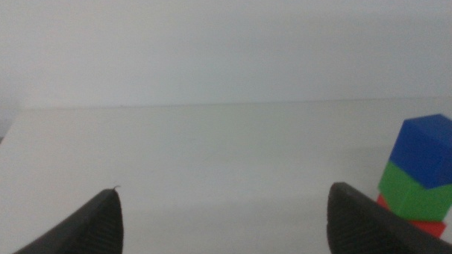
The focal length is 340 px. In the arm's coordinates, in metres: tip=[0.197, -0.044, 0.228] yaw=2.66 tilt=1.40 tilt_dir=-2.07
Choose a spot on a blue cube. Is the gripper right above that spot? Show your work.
Blue cube: at (421, 155)
Where the gripper would land: below the picture
Offset right in the picture: about 0.198 m
Offset up in the picture: about 0.167 m
Picture right, in the arm's axes = (cos(yaw), sin(yaw)) = (cos(2.66), sin(2.66)) = (-0.886, 0.463)
Picture up, in the arm's axes = (-sin(yaw), cos(yaw)) = (-0.463, -0.886)
Move = offset right * picture right + offset up * picture up = 0.198 * (-0.886, 0.463) + 0.167 * (-0.463, -0.886) = (-0.253, -0.056) m
New position = tip + move = (0.197, -0.044) + (-0.253, -0.056) = (-0.056, -0.100) m
Length of the move = sqrt((-0.253)^2 + (-0.056)^2) = 0.259 m
Lined up (within 0.02 m)? 0.259 >= 0.02, so no
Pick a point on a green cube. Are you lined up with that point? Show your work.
Green cube: at (418, 203)
Where the gripper would land: below the picture
Offset right in the picture: about 0.211 m
Offset up in the picture: about 0.156 m
Picture right, in the arm's axes = (cos(yaw), sin(yaw)) = (cos(2.66), sin(2.66)) = (-0.886, 0.463)
Picture up, in the arm's axes = (-sin(yaw), cos(yaw)) = (-0.463, -0.886)
Move = offset right * picture right + offset up * picture up = 0.211 * (-0.886, 0.463) + 0.156 * (-0.463, -0.886) = (-0.259, -0.041) m
New position = tip + move = (0.197, -0.044) + (-0.259, -0.041) = (-0.062, -0.085) m
Length of the move = sqrt((-0.259)^2 + (-0.041)^2) = 0.262 m
Lined up (within 0.02 m)? 0.262 >= 0.02, so no
